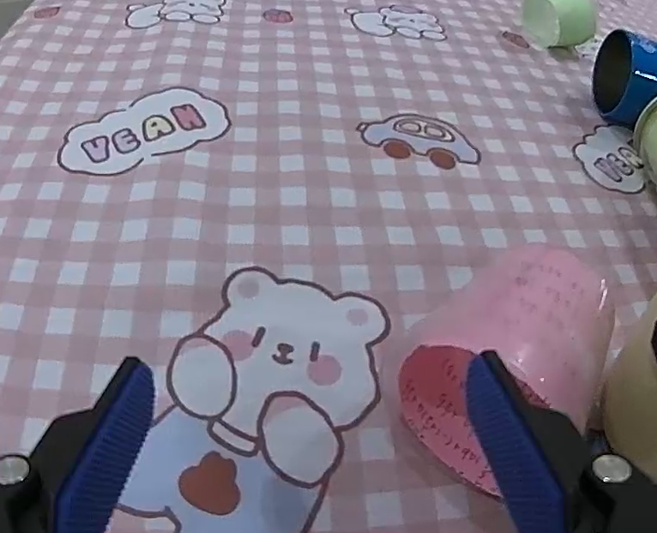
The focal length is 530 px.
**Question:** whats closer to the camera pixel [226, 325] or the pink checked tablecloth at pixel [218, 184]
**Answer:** Closer: pixel [226, 325]

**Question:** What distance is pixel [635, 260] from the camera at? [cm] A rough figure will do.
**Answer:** I'd say 25 centimeters.

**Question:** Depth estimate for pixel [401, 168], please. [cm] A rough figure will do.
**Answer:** That's 27 centimeters.

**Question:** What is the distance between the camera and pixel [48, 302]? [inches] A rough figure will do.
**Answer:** Roughly 8 inches.

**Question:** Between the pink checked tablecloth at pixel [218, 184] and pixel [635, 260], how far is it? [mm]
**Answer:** Roughly 222 millimeters.

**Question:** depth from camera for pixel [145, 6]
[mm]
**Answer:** 366 millimeters or so.

